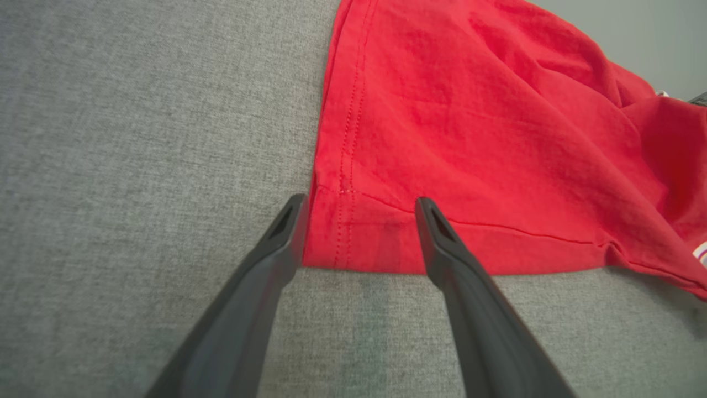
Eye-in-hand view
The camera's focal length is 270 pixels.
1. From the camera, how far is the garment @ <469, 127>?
roughly 0.153 m
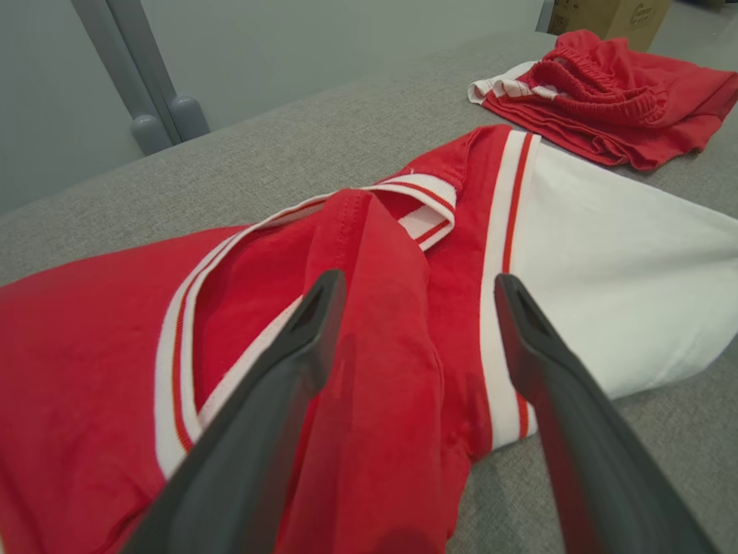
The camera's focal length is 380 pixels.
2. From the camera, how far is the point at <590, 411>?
roughly 0.065 m
